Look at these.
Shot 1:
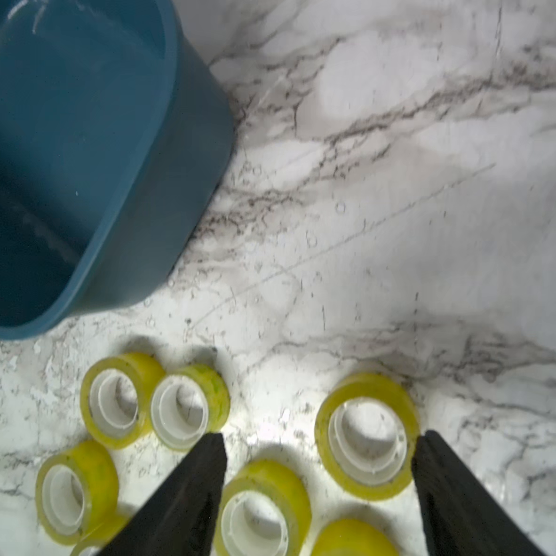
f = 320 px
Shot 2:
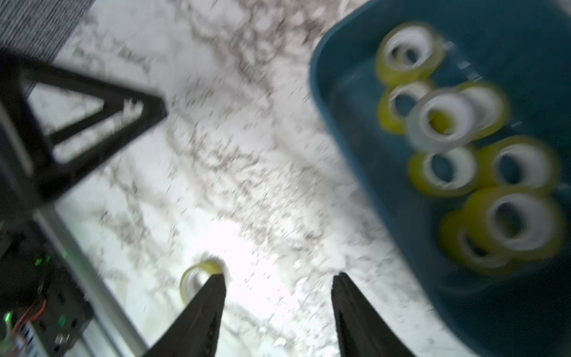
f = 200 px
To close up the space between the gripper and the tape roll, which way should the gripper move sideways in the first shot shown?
right

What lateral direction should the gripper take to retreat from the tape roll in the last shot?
left

